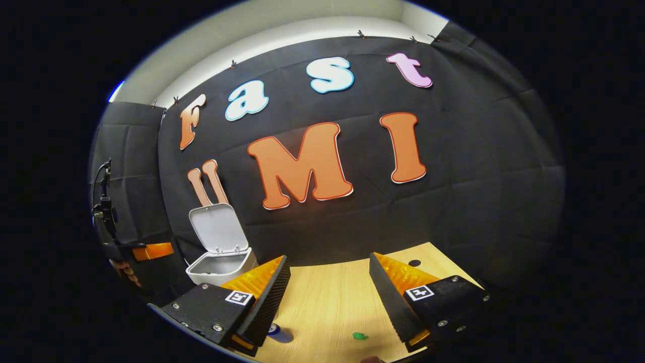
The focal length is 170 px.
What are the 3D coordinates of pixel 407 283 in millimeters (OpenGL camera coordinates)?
(56, -72, -77)

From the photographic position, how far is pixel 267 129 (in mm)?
564

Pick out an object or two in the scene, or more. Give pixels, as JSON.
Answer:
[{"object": "table", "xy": [333, 302]}, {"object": "small green scrap", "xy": [359, 336]}, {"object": "pop can", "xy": [279, 332]}, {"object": "bin", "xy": [221, 269]}]

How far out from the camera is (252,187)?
61.3 centimetres

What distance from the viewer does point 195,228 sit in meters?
0.543

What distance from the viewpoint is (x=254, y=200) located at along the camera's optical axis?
62.6 cm

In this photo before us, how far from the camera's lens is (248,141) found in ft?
1.879

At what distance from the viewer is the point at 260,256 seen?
0.680m

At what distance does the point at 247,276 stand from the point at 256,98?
0.687m

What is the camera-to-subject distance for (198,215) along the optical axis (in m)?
0.530

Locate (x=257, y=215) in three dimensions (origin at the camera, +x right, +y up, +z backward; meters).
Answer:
(-0.271, -0.138, -0.639)

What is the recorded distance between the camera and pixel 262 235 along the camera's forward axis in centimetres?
65.9
